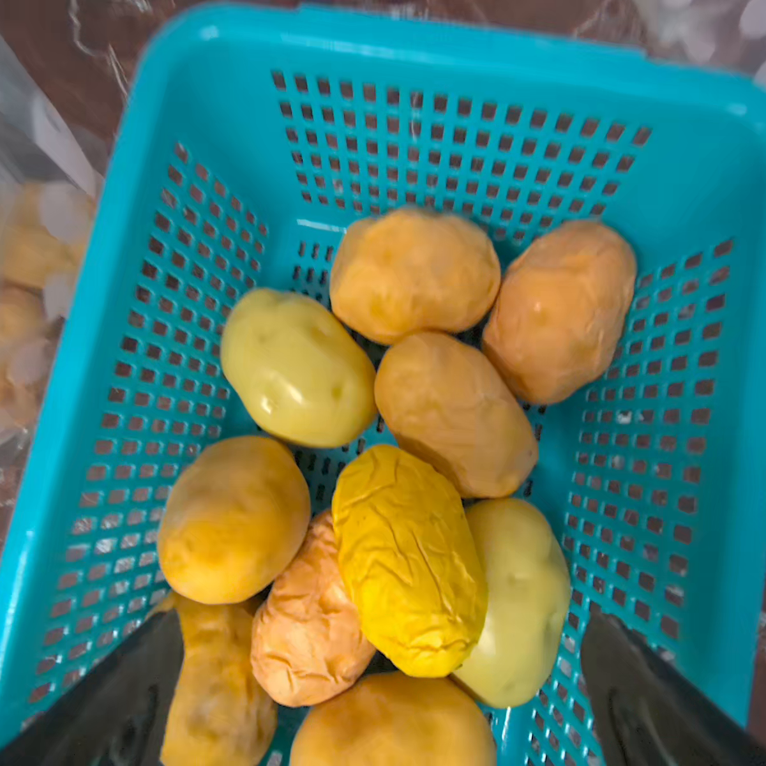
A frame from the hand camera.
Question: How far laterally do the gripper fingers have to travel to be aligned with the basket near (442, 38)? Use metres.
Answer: Best guess: 0.024 m to the right.

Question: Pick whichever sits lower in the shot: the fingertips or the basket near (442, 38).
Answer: In the shot, the fingertips appear lower than the basket near (442, 38).

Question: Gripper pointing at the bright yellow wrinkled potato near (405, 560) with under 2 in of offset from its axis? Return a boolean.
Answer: true

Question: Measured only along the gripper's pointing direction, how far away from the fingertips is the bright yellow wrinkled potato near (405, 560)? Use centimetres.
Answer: Approximately 5.4 cm.

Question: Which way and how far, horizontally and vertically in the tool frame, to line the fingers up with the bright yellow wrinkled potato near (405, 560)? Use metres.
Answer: It's 0.009 m to the right and 0.038 m down in the gripper's frame.

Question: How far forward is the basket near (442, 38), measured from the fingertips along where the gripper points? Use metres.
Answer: 0.148 m forward.

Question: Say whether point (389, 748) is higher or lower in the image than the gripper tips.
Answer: Point (389, 748) is lower in the image.

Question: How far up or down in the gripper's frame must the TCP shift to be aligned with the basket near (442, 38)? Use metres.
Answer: The TCP, moving up or down in the gripper's own frame to center on the basket near (442, 38), needs to go 0.127 m up.

